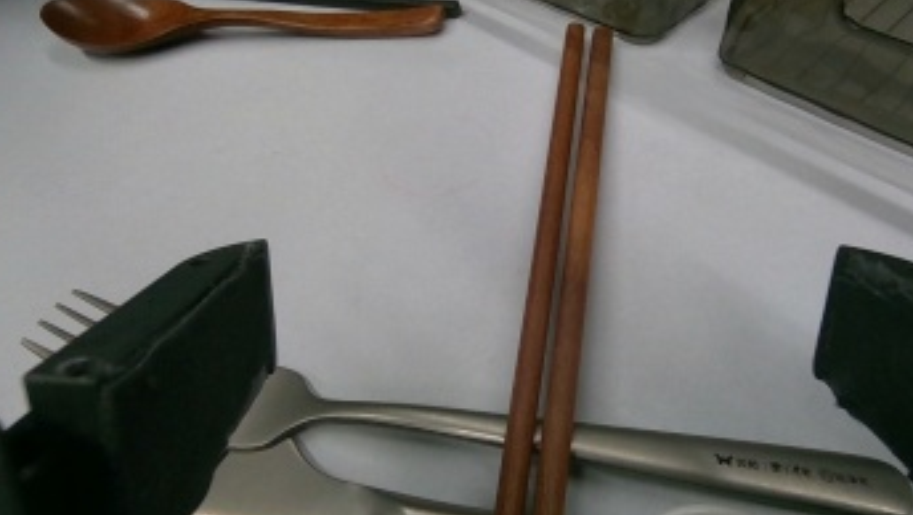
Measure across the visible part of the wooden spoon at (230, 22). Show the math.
Real size: about 17.9 cm
Opposite edges: (43, 22), (441, 22)
Size in the image = 441 - 43 = 398 px
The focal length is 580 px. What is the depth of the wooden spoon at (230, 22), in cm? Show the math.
Depth = focal length * real size / size in the image = 580 * 17.9 / 398 = 26.1 cm
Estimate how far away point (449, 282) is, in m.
0.161
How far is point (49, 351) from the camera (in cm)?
16.0
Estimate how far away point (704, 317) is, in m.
0.147
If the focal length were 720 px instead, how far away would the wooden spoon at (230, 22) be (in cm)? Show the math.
Depth = focal length * real size / size in the image = 720 * 17.9 / 398 = 32.4 cm
